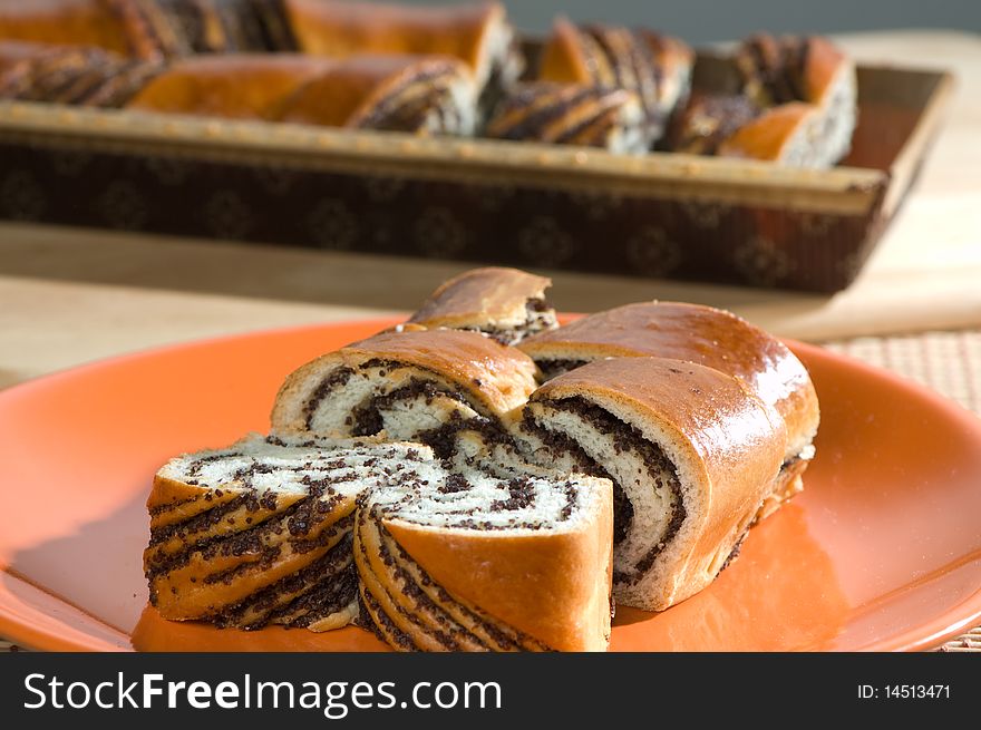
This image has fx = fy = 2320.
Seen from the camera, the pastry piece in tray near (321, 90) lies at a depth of 79.4 cm.
